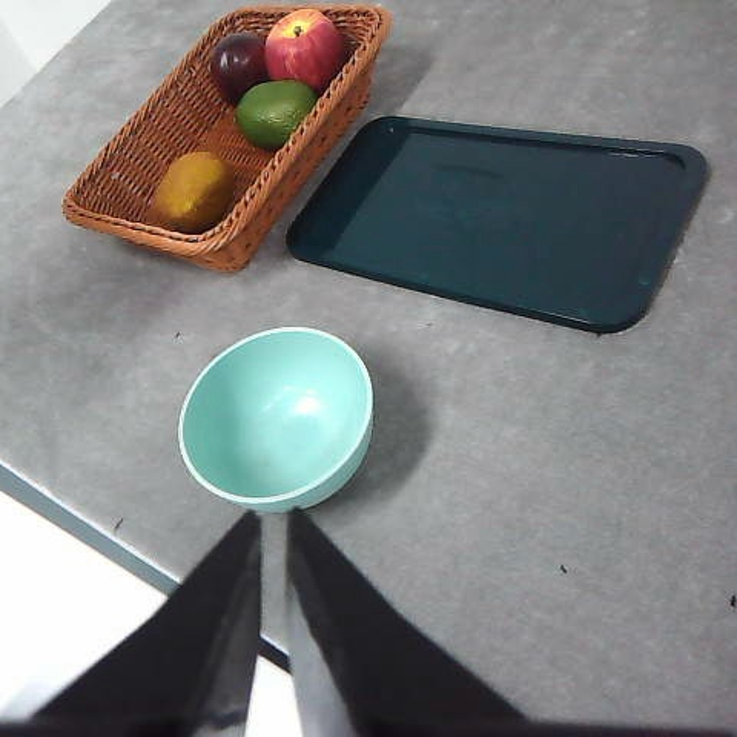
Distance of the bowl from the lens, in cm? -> 46.7
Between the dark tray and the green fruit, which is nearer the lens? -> dark tray
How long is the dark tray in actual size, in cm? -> 27.1
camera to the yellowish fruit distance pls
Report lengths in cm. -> 56.1
